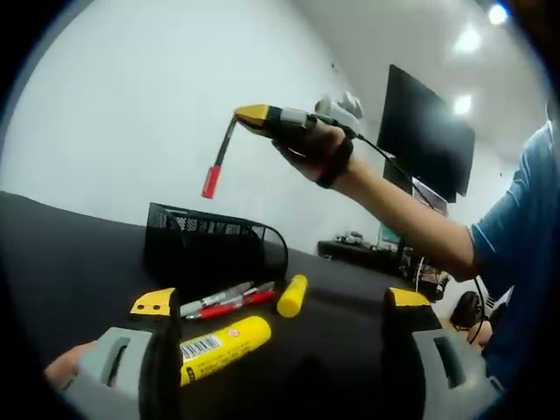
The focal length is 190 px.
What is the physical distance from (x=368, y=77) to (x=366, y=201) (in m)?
2.015

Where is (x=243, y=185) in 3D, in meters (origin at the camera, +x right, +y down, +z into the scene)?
(-0.172, -0.108, 0.759)

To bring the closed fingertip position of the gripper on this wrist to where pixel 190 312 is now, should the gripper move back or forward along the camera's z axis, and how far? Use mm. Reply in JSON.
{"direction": "forward", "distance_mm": 21}

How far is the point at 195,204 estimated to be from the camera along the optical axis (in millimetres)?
601

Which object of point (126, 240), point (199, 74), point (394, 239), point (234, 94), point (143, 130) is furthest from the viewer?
point (394, 239)

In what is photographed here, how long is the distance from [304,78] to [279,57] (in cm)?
24.6

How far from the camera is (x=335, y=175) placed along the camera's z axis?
24.7 centimetres

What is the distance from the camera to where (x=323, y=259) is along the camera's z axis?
0.652 m

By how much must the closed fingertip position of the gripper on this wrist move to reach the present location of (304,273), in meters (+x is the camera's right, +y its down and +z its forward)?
(0.050, 0.098, 0.297)

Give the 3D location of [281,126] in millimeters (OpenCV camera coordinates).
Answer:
(-4, -107, 217)

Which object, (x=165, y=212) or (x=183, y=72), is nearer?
(x=165, y=212)

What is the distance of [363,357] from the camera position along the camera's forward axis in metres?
0.126

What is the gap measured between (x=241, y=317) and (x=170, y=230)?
12.7 cm

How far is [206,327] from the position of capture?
139 mm

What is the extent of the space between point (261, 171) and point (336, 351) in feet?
2.535

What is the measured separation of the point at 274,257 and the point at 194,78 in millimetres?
673

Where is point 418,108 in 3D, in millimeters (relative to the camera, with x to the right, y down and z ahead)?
(518, -398, 492)

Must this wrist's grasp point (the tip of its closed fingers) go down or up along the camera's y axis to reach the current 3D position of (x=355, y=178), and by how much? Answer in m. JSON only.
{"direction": "up", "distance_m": 0.096}

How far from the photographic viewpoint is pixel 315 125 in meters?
0.212

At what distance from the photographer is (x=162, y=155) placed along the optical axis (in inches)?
18.42

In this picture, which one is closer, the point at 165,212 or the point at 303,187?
the point at 165,212

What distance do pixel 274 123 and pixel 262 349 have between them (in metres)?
0.248

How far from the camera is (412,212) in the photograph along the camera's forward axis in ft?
0.745

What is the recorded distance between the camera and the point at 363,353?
5.26 inches

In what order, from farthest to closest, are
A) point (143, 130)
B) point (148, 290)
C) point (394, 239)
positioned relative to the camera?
point (394, 239)
point (143, 130)
point (148, 290)

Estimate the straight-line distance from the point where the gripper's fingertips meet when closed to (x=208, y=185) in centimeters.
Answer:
15.1

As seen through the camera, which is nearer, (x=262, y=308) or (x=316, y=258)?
(x=262, y=308)
